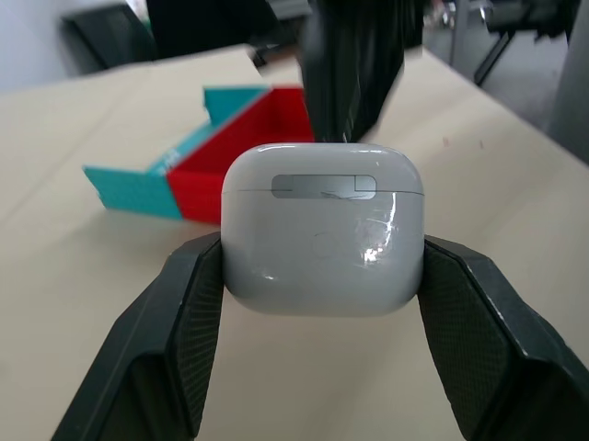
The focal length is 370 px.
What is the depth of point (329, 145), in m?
0.091
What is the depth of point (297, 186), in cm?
8.8
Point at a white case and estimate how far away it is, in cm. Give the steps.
Location: (322, 230)
Endpoints: (221, 228), (423, 231)
Apparent size = √((423 - 221)² + (231 - 228)²) = 202 px
Actual size ≈ 5.1 cm
Depth = focal length · actual size / apparent size = 370 · 5.1 / 202 = 9.3 cm
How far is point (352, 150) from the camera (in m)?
0.089
